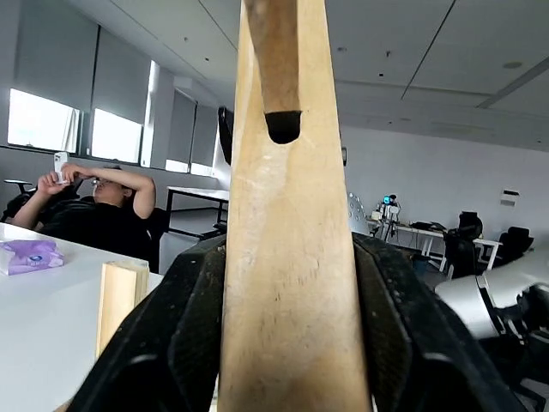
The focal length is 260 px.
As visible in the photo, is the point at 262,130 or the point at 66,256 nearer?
the point at 262,130

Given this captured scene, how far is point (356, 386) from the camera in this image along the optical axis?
0.204 ft

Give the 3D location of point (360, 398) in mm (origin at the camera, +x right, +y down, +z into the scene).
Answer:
(18, 41, 62)

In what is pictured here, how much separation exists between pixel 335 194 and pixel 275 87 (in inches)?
1.33

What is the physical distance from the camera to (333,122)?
82 millimetres

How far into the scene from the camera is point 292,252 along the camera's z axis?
71 millimetres

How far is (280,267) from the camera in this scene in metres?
0.070

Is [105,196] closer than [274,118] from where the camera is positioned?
No

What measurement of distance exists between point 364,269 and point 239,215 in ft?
0.124

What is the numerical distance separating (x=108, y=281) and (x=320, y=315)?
25.0 centimetres

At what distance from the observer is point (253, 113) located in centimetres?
8.2

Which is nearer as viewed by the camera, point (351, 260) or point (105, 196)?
point (351, 260)

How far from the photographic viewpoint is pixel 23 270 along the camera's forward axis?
63.8 centimetres

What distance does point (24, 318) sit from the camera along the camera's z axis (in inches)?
18.85

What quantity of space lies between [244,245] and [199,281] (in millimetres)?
16

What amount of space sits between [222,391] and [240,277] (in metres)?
0.027

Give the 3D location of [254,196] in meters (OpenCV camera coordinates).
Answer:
(-0.009, -0.008, 0.075)

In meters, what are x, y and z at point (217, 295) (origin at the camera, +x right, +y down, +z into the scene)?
(-0.018, 0.019, 0.068)

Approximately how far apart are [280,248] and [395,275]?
2.9 centimetres

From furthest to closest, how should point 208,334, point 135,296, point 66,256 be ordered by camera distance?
point 66,256 → point 135,296 → point 208,334

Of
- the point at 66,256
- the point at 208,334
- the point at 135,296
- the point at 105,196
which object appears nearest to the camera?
the point at 208,334

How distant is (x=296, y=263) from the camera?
2.76 inches

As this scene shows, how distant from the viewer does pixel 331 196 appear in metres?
0.075
